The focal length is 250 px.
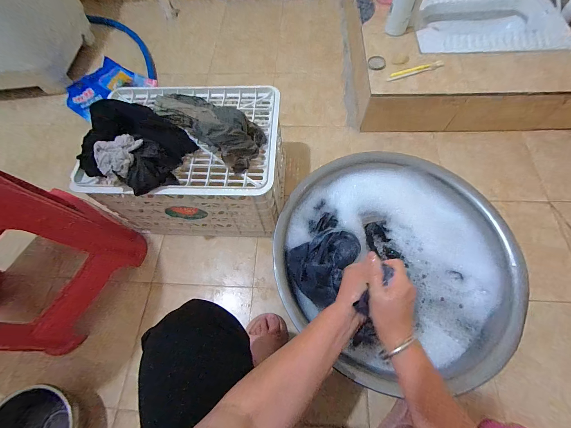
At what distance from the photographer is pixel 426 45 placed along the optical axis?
0.881 metres

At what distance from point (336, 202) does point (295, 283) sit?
24.8 cm

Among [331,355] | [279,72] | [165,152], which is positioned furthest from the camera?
[279,72]

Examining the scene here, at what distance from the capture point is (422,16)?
0.996 metres

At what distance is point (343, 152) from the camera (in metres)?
0.882

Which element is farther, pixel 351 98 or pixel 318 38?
pixel 318 38

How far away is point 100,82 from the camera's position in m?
1.073

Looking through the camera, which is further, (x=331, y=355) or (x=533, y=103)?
(x=533, y=103)

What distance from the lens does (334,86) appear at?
3.440 feet

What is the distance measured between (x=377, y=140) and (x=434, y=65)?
11.38 inches

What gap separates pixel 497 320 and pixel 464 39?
3.134 ft

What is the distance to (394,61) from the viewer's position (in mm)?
826

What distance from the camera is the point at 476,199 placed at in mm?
626

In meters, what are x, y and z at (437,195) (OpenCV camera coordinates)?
(0.398, -0.049, 0.652)

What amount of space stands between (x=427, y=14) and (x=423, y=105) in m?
0.491

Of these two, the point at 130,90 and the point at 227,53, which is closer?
the point at 130,90

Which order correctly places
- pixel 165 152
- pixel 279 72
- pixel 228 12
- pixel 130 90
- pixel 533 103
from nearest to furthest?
pixel 165 152 < pixel 130 90 < pixel 533 103 < pixel 279 72 < pixel 228 12

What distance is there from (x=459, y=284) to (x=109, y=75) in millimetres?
1517

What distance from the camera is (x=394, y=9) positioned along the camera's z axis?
2.760ft

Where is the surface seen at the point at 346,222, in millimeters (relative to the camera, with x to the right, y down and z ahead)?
(155, 23, 637)

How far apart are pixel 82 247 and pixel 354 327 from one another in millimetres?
670

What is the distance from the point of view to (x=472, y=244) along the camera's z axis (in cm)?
60.7

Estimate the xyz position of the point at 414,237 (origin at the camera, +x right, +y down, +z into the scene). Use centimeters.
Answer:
(32.9, 6.0, 63.6)
